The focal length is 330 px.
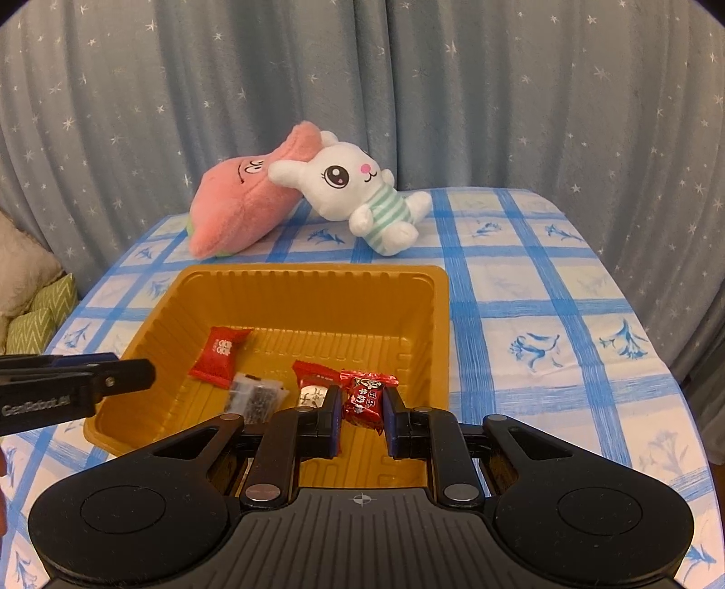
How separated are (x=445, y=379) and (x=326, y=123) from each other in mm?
493

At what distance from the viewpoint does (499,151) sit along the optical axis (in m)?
0.580

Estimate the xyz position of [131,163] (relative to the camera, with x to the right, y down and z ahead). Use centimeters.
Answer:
(-55.1, -35.8, 61.1)

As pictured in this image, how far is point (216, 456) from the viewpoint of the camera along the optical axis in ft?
0.217

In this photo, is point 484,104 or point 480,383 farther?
point 484,104

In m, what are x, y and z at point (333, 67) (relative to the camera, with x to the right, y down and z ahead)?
(-0.047, -0.399, 0.443)

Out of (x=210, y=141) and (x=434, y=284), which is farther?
(x=210, y=141)

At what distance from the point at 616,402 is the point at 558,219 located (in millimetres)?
343

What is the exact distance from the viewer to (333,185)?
0.358 m

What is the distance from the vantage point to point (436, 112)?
512 mm

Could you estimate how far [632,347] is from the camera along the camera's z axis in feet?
0.880

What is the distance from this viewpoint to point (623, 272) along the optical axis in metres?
0.778

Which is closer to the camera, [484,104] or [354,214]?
[354,214]

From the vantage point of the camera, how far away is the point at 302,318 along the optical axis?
1.079ft

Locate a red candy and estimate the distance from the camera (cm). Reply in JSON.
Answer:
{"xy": [366, 400], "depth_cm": 13.6}

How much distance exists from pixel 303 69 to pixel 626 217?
2.579 ft

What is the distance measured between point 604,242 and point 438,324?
0.664 metres

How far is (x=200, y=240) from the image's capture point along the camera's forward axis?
38.3cm
